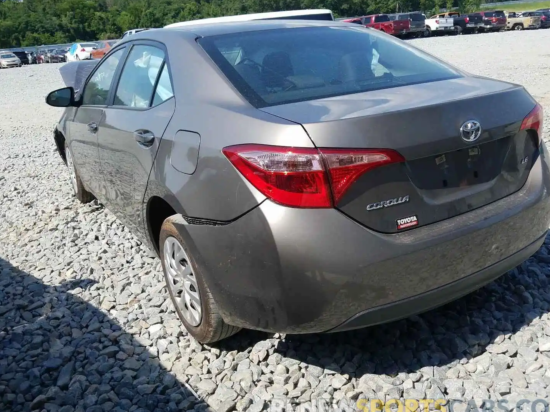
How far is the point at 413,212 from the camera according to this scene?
7.67ft

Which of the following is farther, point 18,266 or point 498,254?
point 18,266

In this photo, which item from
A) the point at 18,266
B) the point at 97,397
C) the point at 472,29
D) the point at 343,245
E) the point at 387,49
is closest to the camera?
the point at 343,245

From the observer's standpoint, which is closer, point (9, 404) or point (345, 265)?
point (345, 265)

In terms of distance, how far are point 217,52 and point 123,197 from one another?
1.33 metres

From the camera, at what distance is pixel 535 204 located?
8.82 feet

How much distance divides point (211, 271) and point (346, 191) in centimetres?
77

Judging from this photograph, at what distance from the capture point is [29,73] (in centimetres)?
3225

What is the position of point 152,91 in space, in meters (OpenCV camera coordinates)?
(-0.76, -0.70, 3.33)

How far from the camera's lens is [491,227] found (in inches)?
97.9

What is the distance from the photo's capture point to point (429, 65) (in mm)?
3237

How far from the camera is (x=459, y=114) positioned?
2.39 m

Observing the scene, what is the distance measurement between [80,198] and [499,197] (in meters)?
4.47

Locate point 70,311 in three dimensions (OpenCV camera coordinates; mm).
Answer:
(-1381, 718, 3674)

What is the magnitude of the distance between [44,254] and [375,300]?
3.47m

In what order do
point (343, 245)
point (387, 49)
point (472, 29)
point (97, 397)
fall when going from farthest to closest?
point (472, 29) > point (387, 49) > point (97, 397) > point (343, 245)

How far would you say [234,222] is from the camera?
2369 mm

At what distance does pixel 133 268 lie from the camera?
4.23 meters

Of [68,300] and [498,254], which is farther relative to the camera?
[68,300]

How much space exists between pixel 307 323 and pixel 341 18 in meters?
69.5

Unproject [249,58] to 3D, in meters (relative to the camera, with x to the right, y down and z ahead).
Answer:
(-0.14, -0.81, 2.96)

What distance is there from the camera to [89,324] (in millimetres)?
3495

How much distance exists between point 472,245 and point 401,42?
175cm
